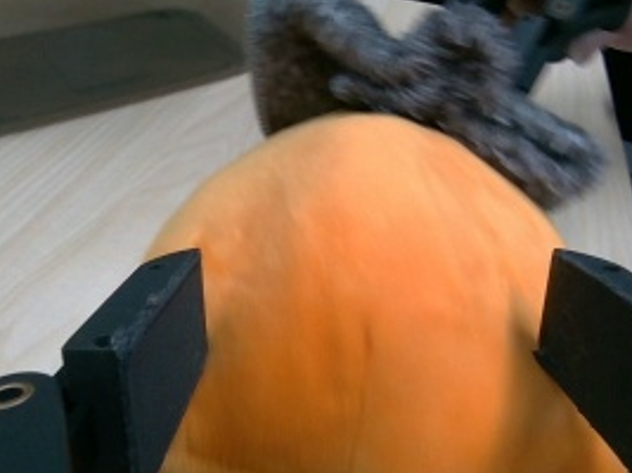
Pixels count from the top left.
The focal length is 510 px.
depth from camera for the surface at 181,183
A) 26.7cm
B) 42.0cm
A
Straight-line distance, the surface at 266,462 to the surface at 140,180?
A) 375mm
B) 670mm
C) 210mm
C
